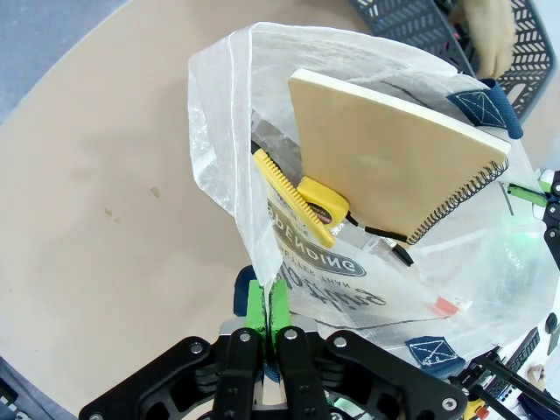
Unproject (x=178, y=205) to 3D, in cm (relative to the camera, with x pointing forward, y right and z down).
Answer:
(33.9, -11.2, -1.0)

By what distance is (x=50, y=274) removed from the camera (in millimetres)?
312

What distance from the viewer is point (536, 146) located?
19.44 inches

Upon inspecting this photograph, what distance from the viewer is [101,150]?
0.300 meters

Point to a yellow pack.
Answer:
(302,199)

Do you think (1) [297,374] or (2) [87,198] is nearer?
(1) [297,374]

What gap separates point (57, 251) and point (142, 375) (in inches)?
12.44

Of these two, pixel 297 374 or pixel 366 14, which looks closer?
pixel 297 374

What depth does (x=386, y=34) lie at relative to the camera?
13.31 inches

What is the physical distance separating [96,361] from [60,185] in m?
0.242

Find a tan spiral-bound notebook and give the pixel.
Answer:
(394, 149)

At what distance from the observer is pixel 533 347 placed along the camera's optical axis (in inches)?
33.30

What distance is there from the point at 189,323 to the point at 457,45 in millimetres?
445

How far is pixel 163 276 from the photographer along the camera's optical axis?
353 millimetres

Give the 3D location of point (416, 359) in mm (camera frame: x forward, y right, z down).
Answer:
(183, 92, 96)

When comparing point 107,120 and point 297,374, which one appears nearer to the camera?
point 297,374

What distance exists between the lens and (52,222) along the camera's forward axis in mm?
301

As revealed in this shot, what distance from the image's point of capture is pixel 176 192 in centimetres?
33.5

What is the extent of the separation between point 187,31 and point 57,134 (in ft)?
0.597
